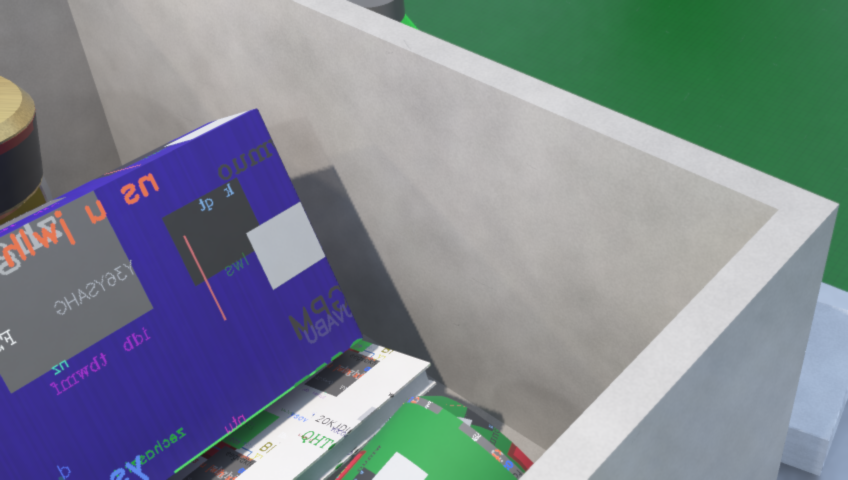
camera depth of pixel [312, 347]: 40.1 cm
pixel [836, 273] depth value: 153.9 cm
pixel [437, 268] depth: 42.2 cm
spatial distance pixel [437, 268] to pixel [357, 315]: 8.0 cm
